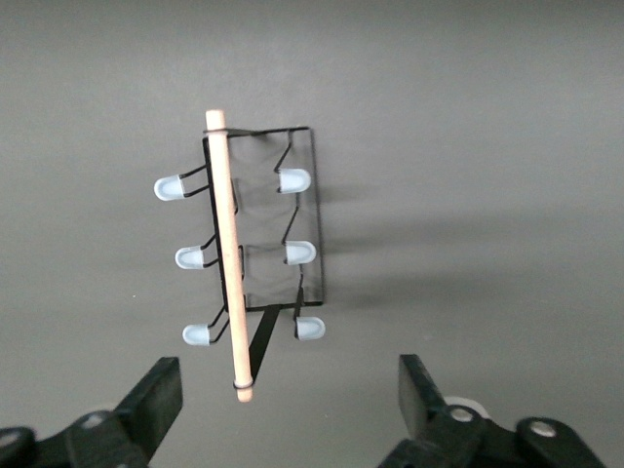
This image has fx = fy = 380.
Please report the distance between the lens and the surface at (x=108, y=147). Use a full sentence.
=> The z-distance from the camera to the surface at (x=108, y=147) is 47.0 centimetres.
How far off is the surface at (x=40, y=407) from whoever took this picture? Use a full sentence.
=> From the lens, the surface at (x=40, y=407) is about 56.3 centimetres away.
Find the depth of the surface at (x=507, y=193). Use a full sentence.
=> The estimated depth of the surface at (x=507, y=193) from the camera is 46.5 centimetres.
